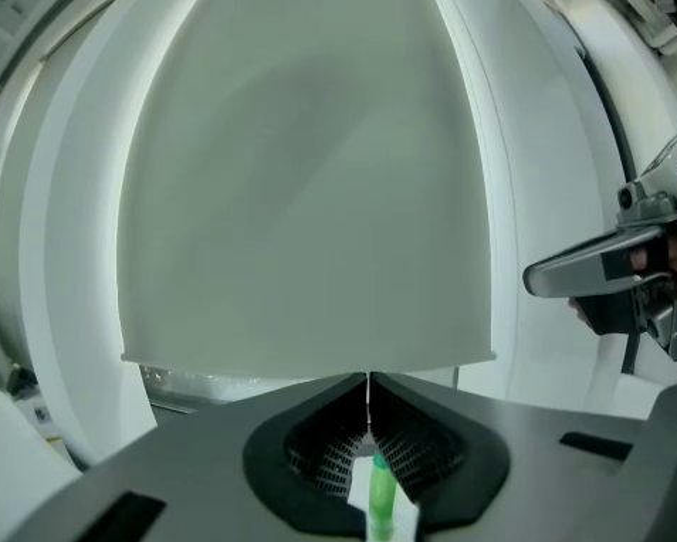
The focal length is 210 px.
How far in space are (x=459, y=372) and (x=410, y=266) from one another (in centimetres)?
39.0

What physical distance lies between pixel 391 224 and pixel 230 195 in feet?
0.93

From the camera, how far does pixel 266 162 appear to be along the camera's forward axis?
1.145 ft

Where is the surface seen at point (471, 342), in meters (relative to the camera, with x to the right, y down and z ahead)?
(0.245, 0.136, 0.341)

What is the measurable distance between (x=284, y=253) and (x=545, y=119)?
1.493 ft

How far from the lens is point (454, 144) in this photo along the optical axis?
0.33 metres

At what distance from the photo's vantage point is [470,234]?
1.101ft

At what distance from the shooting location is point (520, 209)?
0.27 meters

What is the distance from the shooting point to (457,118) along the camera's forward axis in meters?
0.33

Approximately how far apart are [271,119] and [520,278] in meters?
0.52

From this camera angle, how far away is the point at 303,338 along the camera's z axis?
0.36 m

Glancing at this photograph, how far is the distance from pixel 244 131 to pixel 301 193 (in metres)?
0.17

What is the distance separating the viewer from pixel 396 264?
344 mm

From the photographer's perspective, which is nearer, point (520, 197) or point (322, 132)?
point (520, 197)

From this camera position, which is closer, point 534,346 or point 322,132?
point 534,346

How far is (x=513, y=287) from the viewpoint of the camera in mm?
301

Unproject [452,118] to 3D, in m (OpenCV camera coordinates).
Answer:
(0.211, -0.299, 0.326)

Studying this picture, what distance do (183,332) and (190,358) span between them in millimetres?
51

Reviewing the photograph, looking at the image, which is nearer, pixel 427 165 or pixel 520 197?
pixel 520 197

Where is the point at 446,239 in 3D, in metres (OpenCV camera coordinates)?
(0.185, -0.056, 0.338)

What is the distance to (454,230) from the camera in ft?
1.10
